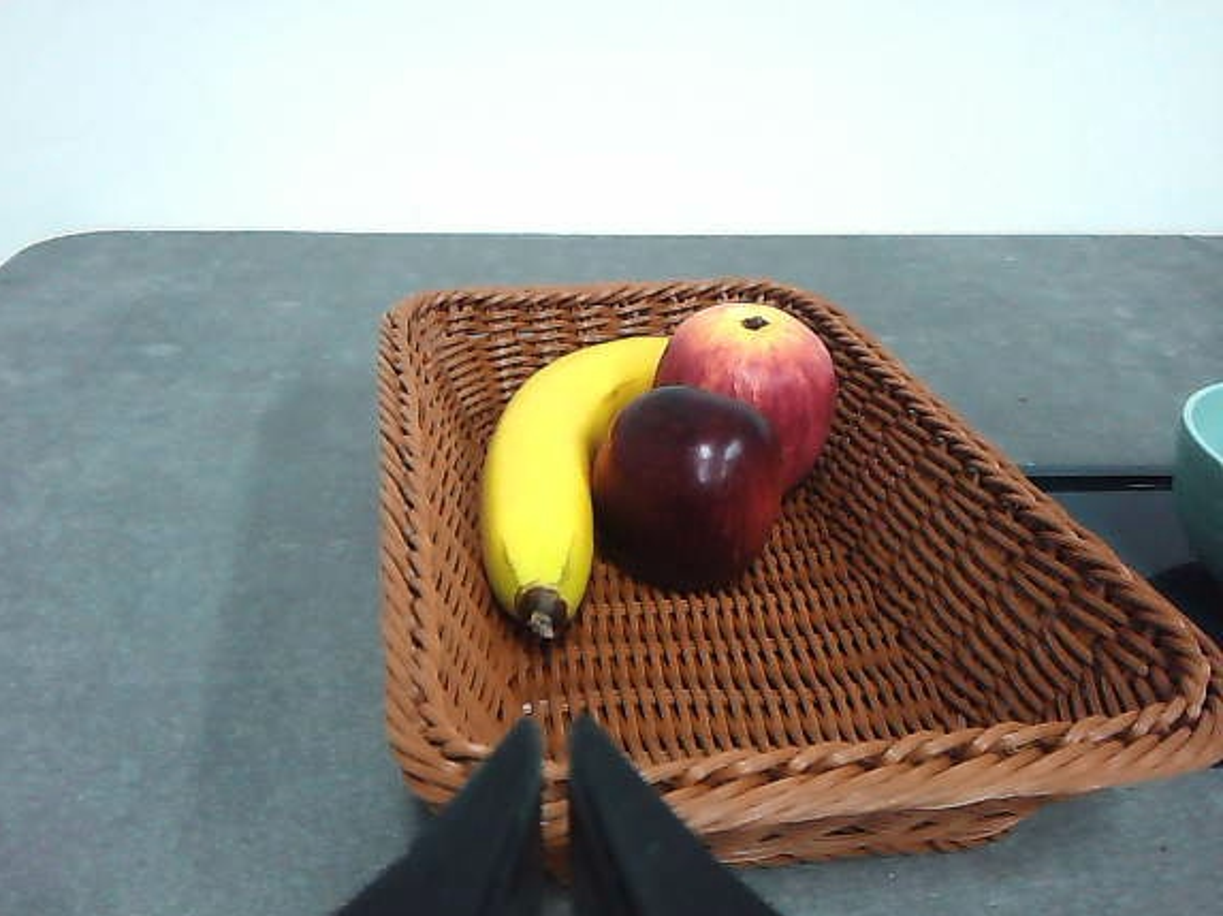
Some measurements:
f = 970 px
Which way, left or right, should the brown woven basket located at x=935, y=660 be dragged across the image to reach the banana located at x=556, y=417? -> left
Based on the photo, is the dark maroon apple located at x=690, y=458 too wide to grip with fingers that open to 0.02 metres? -> Yes.
Taking the brown woven basket located at x=935, y=660 as the fixed target, in which direction, right or left, must the dark maroon apple located at x=690, y=458 travel within the frame? -> right
Image-space vertical direction needed to move the dark maroon apple located at x=690, y=458 onto the brown woven basket located at x=935, y=660: up or down? -> down
